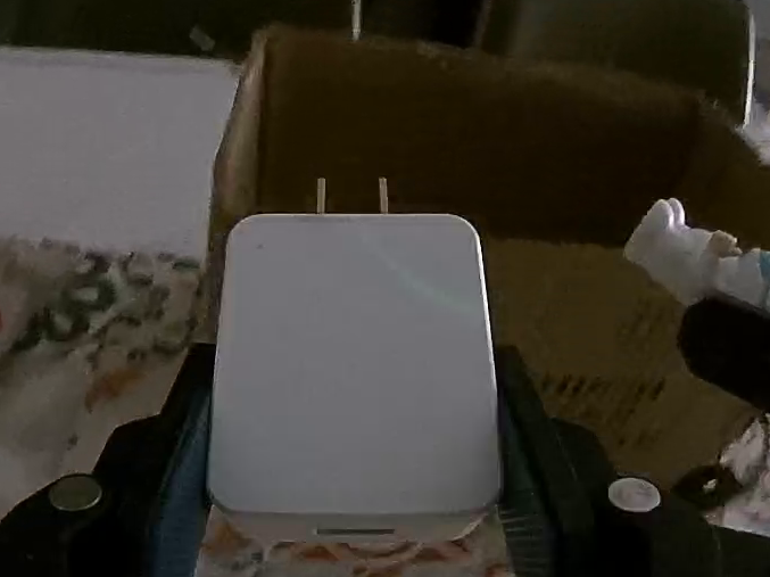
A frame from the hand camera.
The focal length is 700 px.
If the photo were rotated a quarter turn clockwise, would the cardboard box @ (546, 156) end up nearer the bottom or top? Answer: bottom
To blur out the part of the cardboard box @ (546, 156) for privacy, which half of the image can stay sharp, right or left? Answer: left
